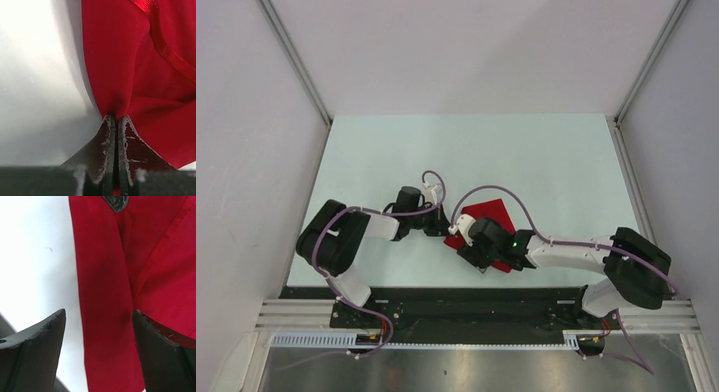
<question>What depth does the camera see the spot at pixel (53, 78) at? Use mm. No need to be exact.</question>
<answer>130 mm</answer>
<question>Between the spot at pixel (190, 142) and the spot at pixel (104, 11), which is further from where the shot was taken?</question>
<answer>the spot at pixel (190, 142)</answer>
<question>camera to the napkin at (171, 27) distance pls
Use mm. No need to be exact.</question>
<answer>182 mm</answer>
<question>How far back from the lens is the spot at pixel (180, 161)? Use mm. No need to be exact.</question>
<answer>180 mm</answer>
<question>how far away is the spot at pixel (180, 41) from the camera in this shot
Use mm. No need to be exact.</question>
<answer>189 mm</answer>
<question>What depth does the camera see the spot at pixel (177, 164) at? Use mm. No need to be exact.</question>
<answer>178 mm</answer>
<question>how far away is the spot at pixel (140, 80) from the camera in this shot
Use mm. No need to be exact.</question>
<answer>168 mm</answer>
